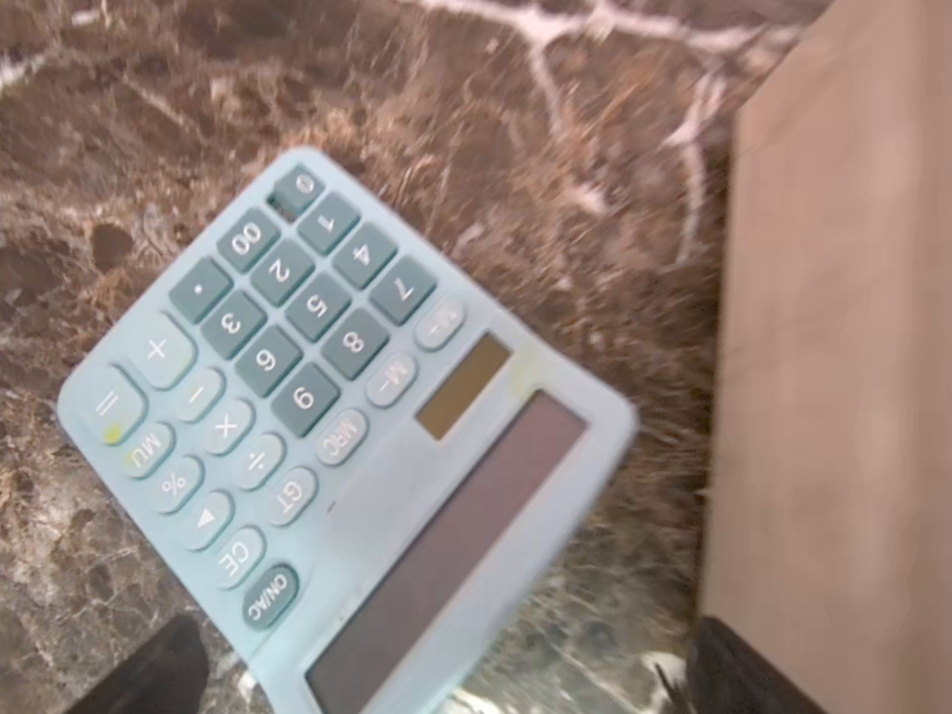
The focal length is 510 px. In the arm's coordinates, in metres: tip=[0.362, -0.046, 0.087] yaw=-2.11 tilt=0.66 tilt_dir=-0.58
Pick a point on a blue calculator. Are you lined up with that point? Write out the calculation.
Blue calculator: pixel (356, 453)
Spot straight below the gripper: (440, 596)
Error right in the image ≈ -0.023 m
Error up in the image ≈ 0.033 m
Image right, in the arm's axes = (cos(yaw), sin(yaw)) = (cos(-2.11), sin(-2.11)) = (-0.513, -0.858)
Image up, in the arm's axes = (-sin(yaw), cos(yaw)) = (0.858, -0.513)
Move = error right * image right + error up * image up = -0.023 * (-0.513, -0.858) + 0.033 * (0.858, -0.513) = (0.040, 0.003) m
New position = tip + move = (0.362, -0.046) + (0.040, 0.003) = (0.402, -0.043) m
Length of the move = sqrt(0.040^2 + 0.003^2) = 0.040 m
Lined up (within 0.02 m)? 0.040 >= 0.02, so no
